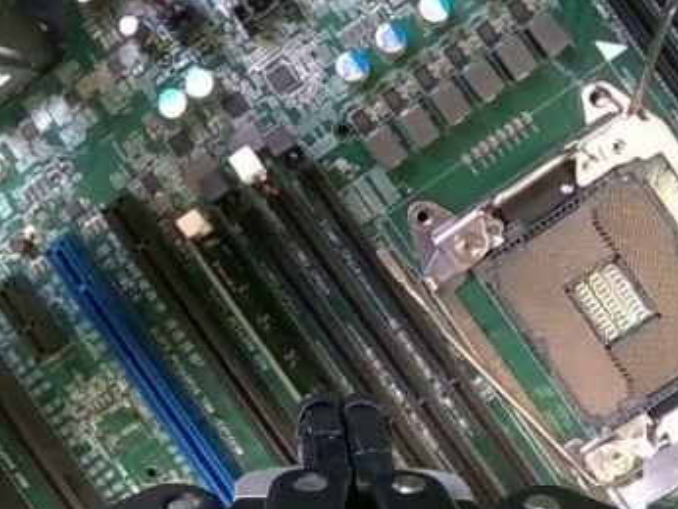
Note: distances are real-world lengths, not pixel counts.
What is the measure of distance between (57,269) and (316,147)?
0.079 metres

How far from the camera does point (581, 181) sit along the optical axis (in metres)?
0.211

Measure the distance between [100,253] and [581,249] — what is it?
0.437 ft

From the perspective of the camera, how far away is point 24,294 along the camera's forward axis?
0.213 meters

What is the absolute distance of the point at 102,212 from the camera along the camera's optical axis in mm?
207

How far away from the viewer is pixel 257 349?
0.718 ft

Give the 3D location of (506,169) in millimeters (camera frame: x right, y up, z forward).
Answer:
(45, 23, 213)

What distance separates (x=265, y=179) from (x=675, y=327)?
117 millimetres

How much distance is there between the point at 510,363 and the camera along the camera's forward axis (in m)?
0.218

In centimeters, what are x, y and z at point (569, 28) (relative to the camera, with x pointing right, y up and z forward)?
(6.1, 6.1, 20.7)

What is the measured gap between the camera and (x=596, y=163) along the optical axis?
0.210m

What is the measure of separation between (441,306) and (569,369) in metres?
0.038

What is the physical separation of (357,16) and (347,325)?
8.5 cm

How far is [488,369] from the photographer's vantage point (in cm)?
21.8

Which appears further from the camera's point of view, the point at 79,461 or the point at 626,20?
the point at 79,461

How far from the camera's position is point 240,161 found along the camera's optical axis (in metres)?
0.195

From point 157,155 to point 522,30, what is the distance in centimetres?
10.6

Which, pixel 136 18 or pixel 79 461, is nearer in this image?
pixel 136 18

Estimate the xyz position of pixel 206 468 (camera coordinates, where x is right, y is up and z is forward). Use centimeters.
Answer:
(-3.7, -5.9, 21.5)

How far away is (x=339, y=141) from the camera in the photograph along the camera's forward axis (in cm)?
21.3
